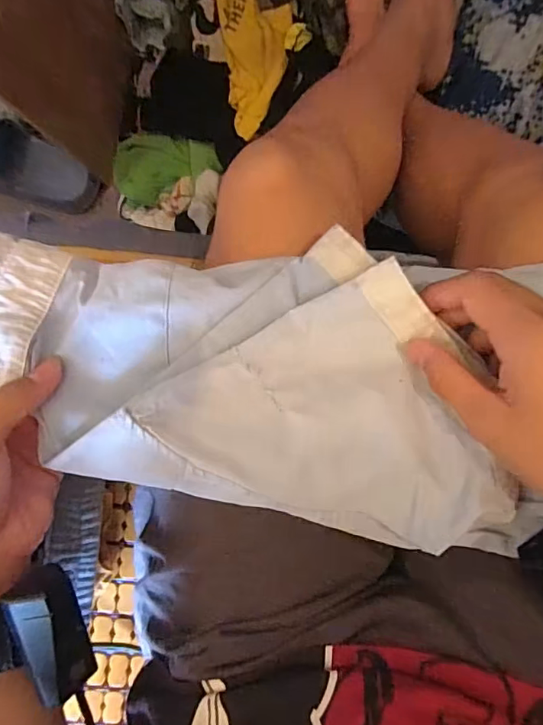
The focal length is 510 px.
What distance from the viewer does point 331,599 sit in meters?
0.321

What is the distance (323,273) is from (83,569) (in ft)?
0.941

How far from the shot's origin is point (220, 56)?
779mm

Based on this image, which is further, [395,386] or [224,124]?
[224,124]

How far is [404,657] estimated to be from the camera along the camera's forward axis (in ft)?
1.031

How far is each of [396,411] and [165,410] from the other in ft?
0.426

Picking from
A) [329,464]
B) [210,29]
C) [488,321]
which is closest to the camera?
[488,321]

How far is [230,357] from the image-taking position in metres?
0.294

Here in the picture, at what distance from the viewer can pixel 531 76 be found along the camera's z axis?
2.218 feet

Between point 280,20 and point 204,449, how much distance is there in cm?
69.8

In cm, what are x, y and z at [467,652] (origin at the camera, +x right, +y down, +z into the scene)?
(12.4, 18.4, 31.6)

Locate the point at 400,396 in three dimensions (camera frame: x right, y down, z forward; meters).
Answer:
(0.075, 0.020, 0.294)

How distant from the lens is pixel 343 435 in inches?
11.29

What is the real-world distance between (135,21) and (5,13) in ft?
0.670

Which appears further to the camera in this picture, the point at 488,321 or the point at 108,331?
the point at 108,331

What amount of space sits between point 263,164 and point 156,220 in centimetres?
60.5

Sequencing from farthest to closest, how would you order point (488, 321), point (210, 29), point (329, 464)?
point (210, 29) > point (329, 464) > point (488, 321)

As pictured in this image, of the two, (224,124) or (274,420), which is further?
(224,124)

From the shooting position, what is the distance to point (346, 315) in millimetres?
298

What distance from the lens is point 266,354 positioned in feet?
0.980

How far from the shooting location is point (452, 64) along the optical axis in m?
0.681

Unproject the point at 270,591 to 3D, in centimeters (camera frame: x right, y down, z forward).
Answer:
(0.0, 14.5, 31.8)

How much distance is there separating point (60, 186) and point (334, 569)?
2.740 feet
